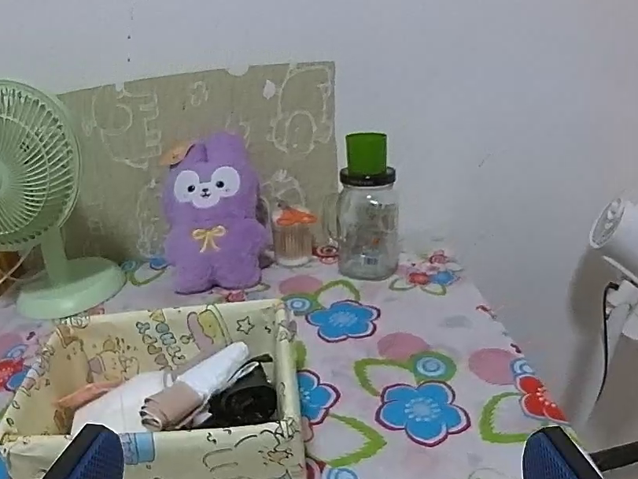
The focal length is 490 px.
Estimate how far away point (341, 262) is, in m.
0.649
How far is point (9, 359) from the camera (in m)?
0.496
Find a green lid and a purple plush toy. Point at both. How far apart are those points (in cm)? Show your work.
Green lid: pixel (366, 148), depth: about 56.8 cm
Purple plush toy: pixel (214, 244), depth: about 60.5 cm
Gap in the image plane: about 22.2 cm
Depth gap = 60.5 - 56.8 = 3.7 cm
Total distance = sqrt(gap in the image plane^2 + depth gap^2) = sqrt(22.2^2 + 3.7^2) = 22.5 cm
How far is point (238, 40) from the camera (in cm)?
61.8
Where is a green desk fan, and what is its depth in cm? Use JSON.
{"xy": [4, 155], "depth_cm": 44.3}
